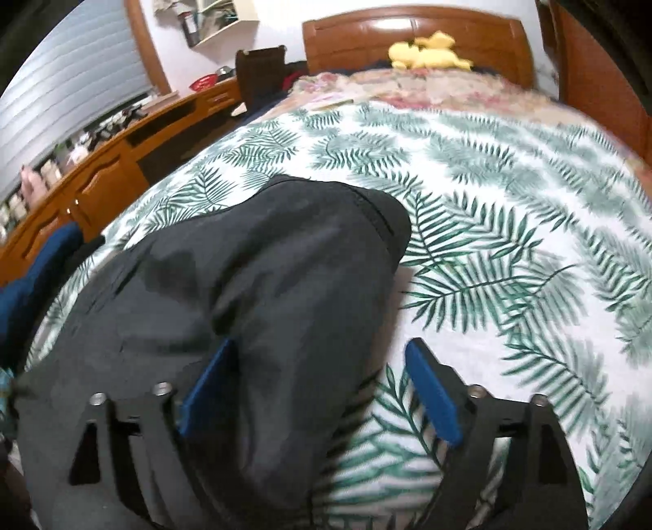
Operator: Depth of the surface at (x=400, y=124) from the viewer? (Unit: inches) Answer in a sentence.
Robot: It's roughly 16.9 in from the lens.
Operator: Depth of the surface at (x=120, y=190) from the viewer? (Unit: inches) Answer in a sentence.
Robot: It's roughly 33.2 in from the lens.
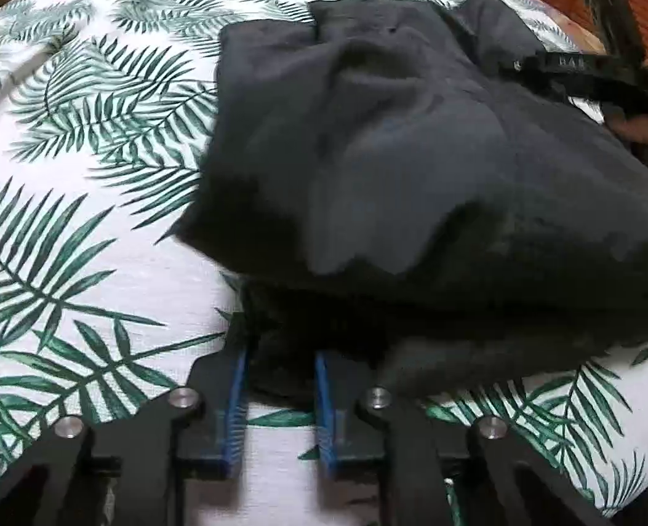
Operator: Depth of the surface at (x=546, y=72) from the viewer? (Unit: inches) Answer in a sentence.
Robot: It's roughly 8.6 in from the lens.
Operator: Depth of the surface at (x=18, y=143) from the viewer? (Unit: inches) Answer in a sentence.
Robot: It's roughly 7.1 in from the lens.
